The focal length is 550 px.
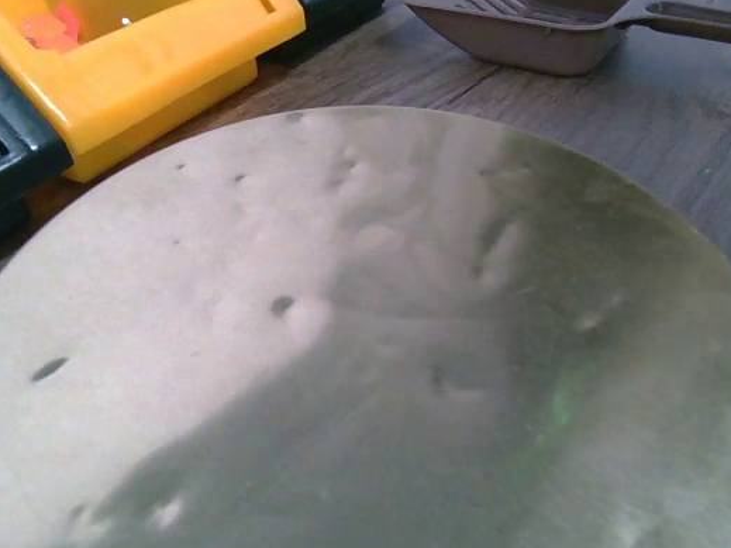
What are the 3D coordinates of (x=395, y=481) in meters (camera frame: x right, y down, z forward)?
(0.002, 0.016, 0.042)

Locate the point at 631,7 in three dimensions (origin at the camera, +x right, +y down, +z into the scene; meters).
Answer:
(0.118, -0.118, 0.247)

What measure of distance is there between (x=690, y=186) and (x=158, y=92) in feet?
0.591

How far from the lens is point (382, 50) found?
0.929ft

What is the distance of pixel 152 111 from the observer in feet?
0.607

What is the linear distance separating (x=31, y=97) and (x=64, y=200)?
4.3 cm

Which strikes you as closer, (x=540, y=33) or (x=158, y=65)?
(x=158, y=65)

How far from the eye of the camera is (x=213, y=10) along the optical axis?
20.9 cm

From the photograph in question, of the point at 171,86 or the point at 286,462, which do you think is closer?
the point at 286,462

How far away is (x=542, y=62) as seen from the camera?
24.8 centimetres

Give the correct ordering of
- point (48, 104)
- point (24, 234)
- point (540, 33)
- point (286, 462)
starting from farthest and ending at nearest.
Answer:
point (540, 33) → point (24, 234) → point (48, 104) → point (286, 462)

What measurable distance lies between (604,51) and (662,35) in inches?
2.33

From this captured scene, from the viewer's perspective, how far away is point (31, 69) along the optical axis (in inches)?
6.19

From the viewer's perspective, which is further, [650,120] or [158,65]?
[650,120]

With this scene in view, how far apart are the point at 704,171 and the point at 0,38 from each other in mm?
224

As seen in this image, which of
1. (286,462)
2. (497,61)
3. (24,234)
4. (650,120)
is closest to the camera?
(286,462)

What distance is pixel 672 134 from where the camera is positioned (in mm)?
209

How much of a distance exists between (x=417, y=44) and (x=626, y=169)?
0.139 m

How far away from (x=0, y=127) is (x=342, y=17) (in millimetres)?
196

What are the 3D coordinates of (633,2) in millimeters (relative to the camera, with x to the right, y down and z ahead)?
(121, -123, 252)

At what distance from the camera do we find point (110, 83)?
0.174 m

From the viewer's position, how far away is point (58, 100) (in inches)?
6.30

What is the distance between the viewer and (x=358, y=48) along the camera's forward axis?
0.286 metres
